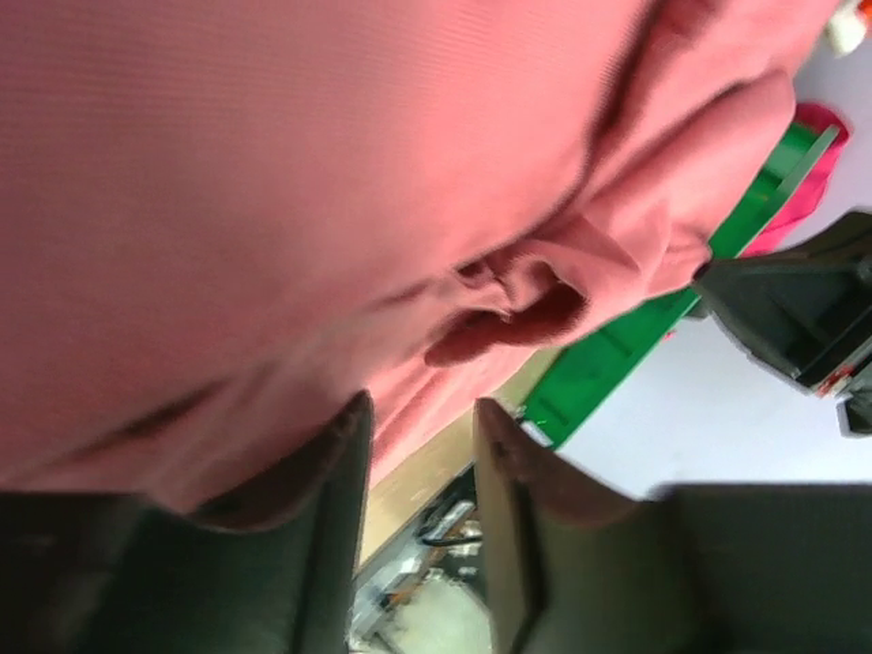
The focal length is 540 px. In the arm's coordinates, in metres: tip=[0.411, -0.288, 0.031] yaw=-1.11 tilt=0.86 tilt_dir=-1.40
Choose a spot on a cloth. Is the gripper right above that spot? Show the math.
Cloth: at (277, 207)
Where the gripper would land: (407, 380)
Error right in the image ≈ -0.020 m
Error up in the image ≈ 0.093 m
Image right, in the arm's axes = (cos(yaw), sin(yaw)) = (cos(-1.11), sin(-1.11)) = (0.445, -0.896)
Image up, in the arm's axes = (-sin(yaw), cos(yaw)) = (0.896, 0.445)
Move = error right × image right + error up × image up = -0.020 × (0.445, -0.896) + 0.093 × (0.896, 0.445) = (0.074, 0.059) m
New position = tip + move = (0.411, -0.288) + (0.074, 0.059) = (0.485, -0.229) m
Length of the move = √(0.074² + 0.059²) = 0.095 m
Lined up (within 0.02 m)? 0.095 ≥ 0.02, so no
